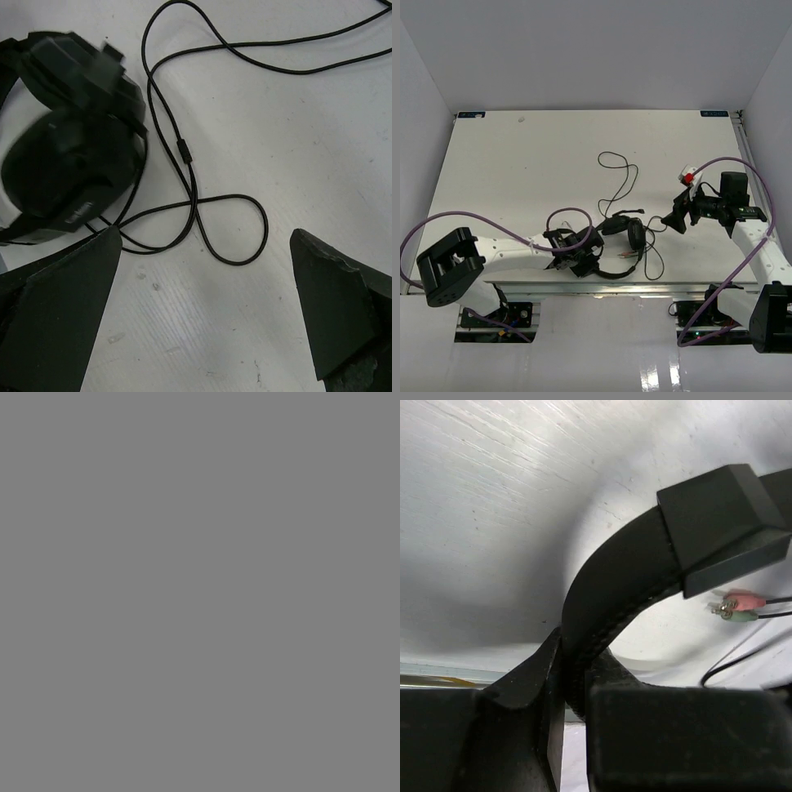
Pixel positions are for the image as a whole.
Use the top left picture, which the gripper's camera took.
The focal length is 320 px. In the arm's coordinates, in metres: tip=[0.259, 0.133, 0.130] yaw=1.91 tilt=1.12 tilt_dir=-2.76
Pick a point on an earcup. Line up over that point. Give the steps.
Earcup: pixel (64, 163)
Going straight down, the gripper lands at: (222, 253)
Error right in the image: about -0.090 m
Error up in the image: about 0.046 m
Image right, in the arm's axes = (cos(yaw), sin(yaw)) = (cos(1.91), sin(1.91)) = (-0.333, 0.943)
Image up, in the arm's axes = (-sin(yaw), cos(yaw)) = (-0.943, -0.333)
Move = error right * image right + error up * image up = -0.090 * (-0.333, 0.943) + 0.046 * (-0.943, -0.333) = (-0.013, -0.100) m
New position = tip + move = (0.259, 0.133) + (-0.013, -0.100) = (0.246, 0.033) m
Length of the move = sqrt((-0.013)^2 + (-0.100)^2) = 0.101 m
Lined up before the move (within 0.02 m)? 0.101 >= 0.02, so no
